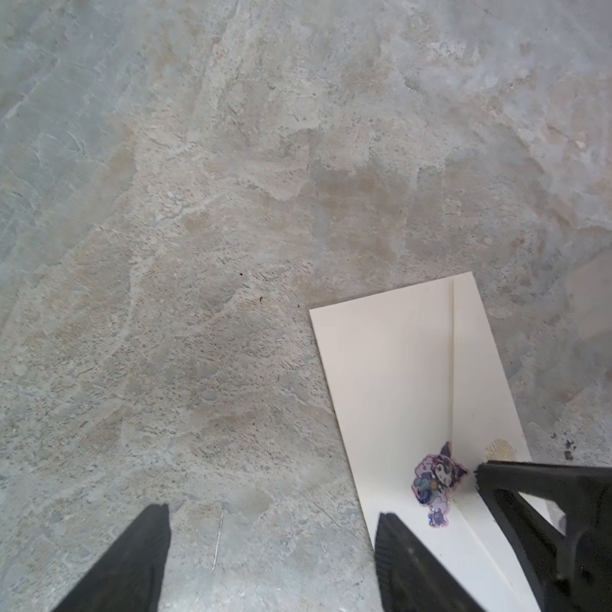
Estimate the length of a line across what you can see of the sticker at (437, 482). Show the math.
Real size ≈ 2.5 cm
Edge pixels: (414, 474), (455, 489)
Size in pixels = √((455 - 414)² + (489 - 474)²) = 44 px
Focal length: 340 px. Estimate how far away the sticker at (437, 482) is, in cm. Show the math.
Distance from the camera = focal length · real size / size in pixels = 340 · 2.5 / 44 = 19.3 cm
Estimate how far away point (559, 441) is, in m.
0.20
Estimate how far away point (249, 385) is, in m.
0.17
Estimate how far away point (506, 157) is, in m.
0.24
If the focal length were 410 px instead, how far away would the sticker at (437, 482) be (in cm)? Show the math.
Distance from the camera = focal length · real size / size in pixels = 410 · 2.5 / 44 = 23.3 cm
